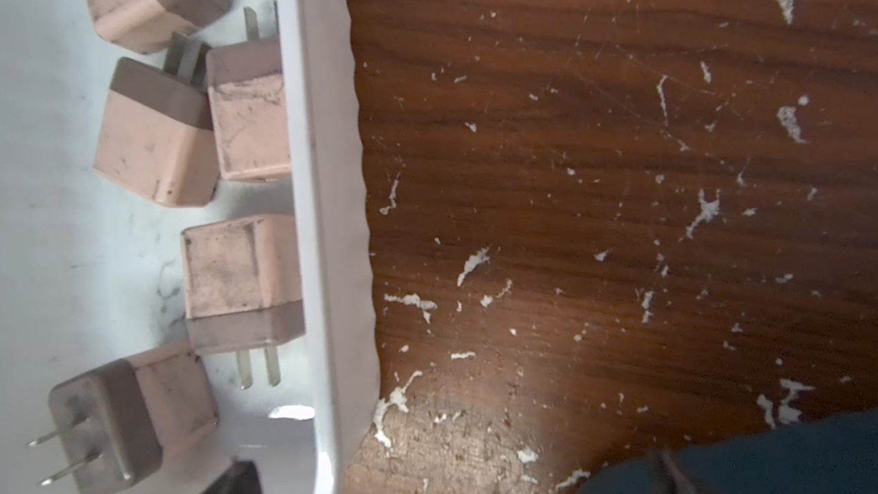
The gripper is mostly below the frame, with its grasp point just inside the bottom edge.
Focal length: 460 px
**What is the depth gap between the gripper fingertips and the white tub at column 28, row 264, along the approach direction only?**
around 0.101 metres

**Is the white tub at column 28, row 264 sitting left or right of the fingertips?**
left

